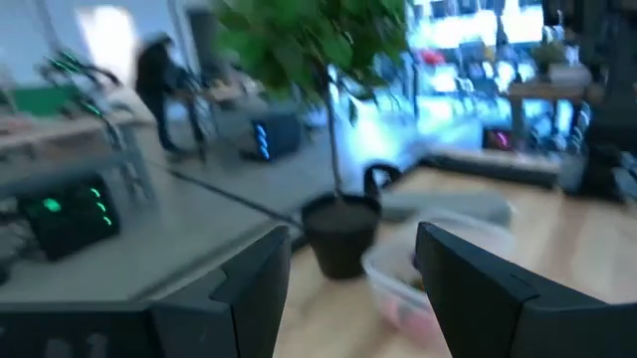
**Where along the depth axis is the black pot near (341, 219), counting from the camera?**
48.1 centimeters

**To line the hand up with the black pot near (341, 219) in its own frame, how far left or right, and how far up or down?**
right 1.9 centimeters; down 16.1 centimeters

